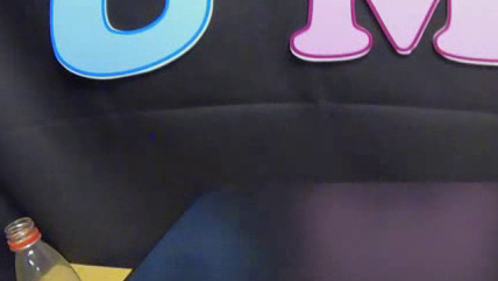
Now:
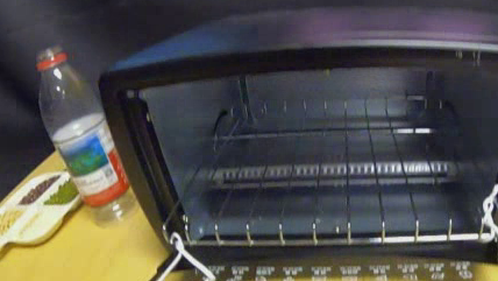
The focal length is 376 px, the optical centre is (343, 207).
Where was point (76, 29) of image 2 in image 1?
[67, 140]
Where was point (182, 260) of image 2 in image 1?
out of view
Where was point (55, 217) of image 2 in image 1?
out of view
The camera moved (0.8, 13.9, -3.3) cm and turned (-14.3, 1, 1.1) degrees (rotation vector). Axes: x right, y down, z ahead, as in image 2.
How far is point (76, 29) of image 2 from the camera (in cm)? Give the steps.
Same point in image 1: (67, 140)
Lens distortion: too large to triangulate
Depth by eye ≈ 49.7 cm
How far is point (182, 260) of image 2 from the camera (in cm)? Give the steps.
Same point in image 1: out of view, so can't triangulate
Depth by eye ≈ 27.7 cm
